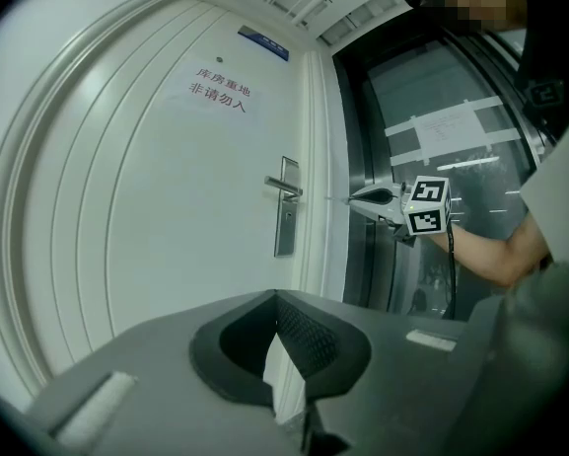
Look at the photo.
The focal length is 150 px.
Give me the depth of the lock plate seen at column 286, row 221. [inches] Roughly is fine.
About 18 in
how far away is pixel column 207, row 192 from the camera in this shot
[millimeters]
About 338 mm
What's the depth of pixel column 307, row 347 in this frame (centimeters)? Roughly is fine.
About 7 cm
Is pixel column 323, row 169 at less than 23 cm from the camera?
No
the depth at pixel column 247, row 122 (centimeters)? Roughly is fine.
About 39 cm
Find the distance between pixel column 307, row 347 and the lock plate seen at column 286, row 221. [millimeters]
About 405 mm
